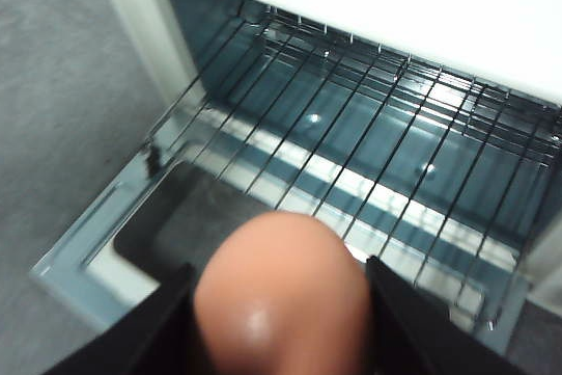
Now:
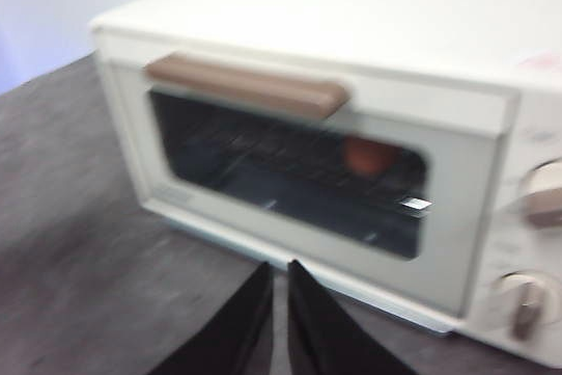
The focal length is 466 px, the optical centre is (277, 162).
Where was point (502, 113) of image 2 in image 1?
out of view
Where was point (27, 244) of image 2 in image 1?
[55, 159]
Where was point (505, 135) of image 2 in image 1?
out of view
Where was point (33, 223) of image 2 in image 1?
[56, 132]
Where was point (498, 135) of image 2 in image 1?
out of view
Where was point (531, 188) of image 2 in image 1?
out of view
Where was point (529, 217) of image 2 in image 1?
out of view
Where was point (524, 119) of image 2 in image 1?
out of view
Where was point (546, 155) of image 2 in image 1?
out of view
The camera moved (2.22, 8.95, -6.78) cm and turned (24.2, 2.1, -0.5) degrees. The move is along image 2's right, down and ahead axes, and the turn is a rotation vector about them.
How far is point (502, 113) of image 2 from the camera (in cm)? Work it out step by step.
Same point in image 1: out of view, so can't triangulate
Depth ≈ 22.2 cm
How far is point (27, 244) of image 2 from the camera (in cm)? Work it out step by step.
Same point in image 1: (55, 159)
Lens distortion: small
Without the rotation = (55, 159) rotated by (-24.2, -2.1, 0.5) degrees = (11, 368)
Disparity in y = 368 - 244 = 124 px
Pixels from centre = 368 - 162 = 206 px
Depth = (focal length × move down - pixels from centre × move ahead) / disparity = (466 × 8.95 - 206 × (-6.78)) / 124 = (4170.7 - (-1396.68)) / 124 = 5567.38 / 124 = 44.9 cm
